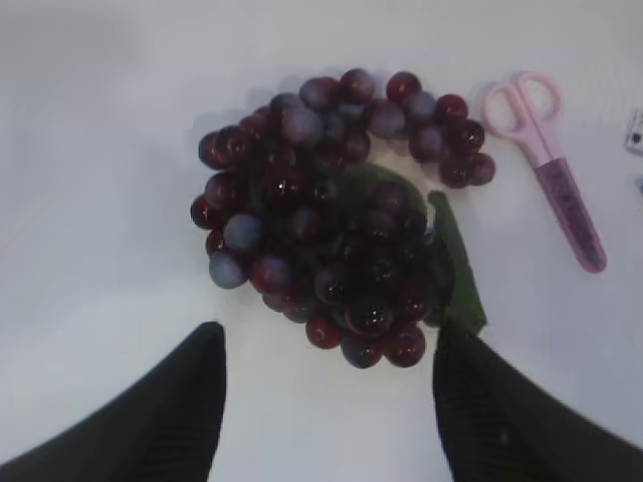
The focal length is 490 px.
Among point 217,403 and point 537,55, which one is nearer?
point 217,403

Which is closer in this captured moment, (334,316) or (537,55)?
(334,316)

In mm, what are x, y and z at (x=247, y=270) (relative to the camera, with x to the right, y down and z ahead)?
(-31, 19, 210)

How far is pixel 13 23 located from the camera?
255mm

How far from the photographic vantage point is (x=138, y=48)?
263 mm

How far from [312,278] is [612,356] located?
7.47 inches

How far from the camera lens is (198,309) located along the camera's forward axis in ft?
0.822

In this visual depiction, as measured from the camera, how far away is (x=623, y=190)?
296mm

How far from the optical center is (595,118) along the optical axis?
299mm

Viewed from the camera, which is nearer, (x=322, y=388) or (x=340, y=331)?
(x=340, y=331)

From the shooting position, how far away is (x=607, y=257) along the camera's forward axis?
0.950 feet

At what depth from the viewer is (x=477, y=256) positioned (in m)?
0.278

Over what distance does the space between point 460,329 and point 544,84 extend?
0.236m

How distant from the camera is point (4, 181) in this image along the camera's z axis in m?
0.244

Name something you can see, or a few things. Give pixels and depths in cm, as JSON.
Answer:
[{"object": "grape", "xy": [337, 215], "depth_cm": 22.2}]

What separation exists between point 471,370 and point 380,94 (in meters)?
0.212

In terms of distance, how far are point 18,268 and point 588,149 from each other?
0.316 m

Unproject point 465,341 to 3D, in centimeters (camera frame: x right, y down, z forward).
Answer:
(3.1, 2.5, 10.5)
